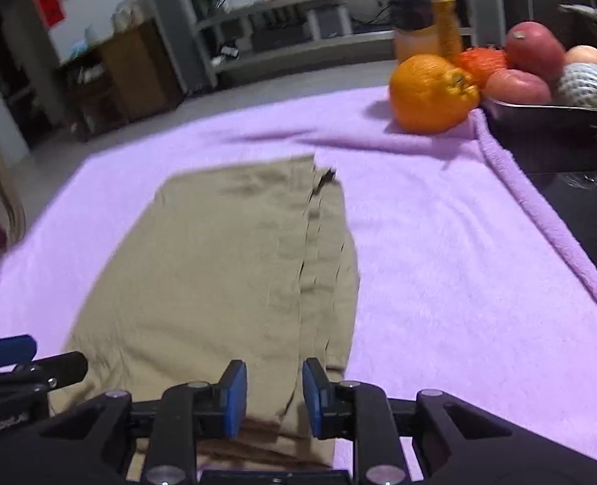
pixel column 349, row 303 z distance from camera: 228 millimetres
pixel column 238, row 279 z distance from camera: 245 millimetres
pixel column 566, row 186 z distance from camera: 303 millimetres
pixel column 473, row 391 z distance from camera: 177 millimetres
pixel column 15, row 347 z distance from camera: 137 millimetres
pixel column 258, row 373 z distance from camera: 173 millimetres
